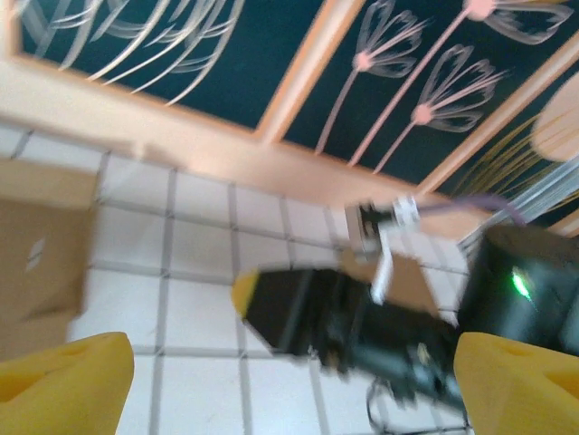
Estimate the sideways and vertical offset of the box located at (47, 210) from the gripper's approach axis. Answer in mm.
295 millimeters left, then 109 millimeters down.
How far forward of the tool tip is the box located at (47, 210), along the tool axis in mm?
319 millimeters.
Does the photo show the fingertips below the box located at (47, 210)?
Yes.
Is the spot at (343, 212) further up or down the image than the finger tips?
Up.
